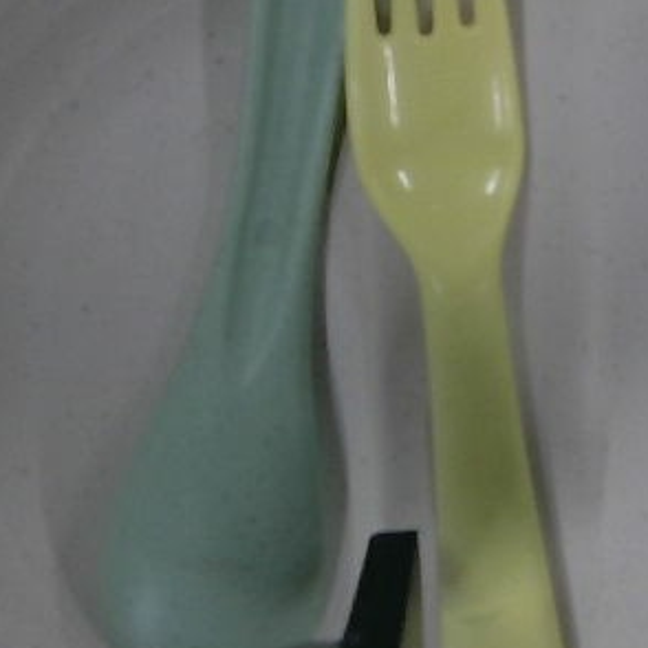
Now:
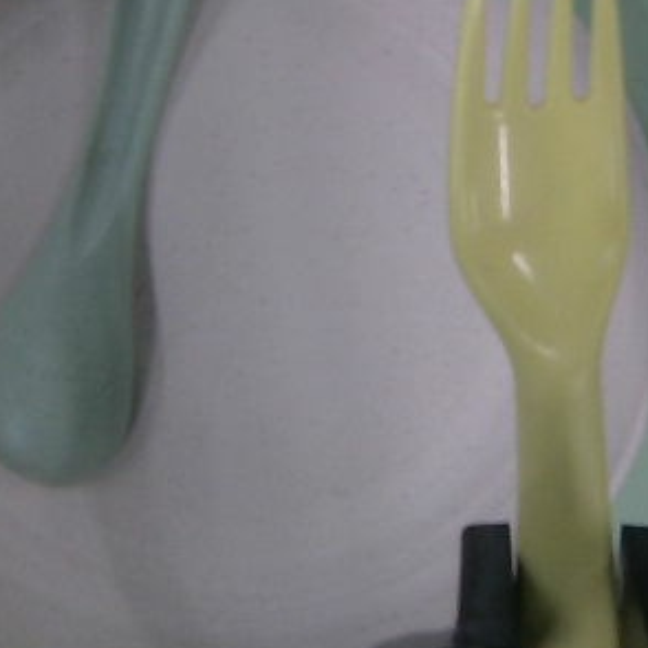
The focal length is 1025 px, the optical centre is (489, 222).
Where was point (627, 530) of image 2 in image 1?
on the gripper
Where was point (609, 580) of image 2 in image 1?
moved
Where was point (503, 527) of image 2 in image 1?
on the gripper
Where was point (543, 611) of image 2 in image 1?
moved
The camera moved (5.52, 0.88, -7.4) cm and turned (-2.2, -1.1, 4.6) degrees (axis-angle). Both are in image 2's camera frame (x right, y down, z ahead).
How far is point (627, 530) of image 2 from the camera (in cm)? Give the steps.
Same point in image 1: it moves with the camera, so can't triangulate
Depth ≈ 15.5 cm
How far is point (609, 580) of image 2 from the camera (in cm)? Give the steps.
Same point in image 1: it moved, so can't triangulate
Depth ≈ 14.9 cm
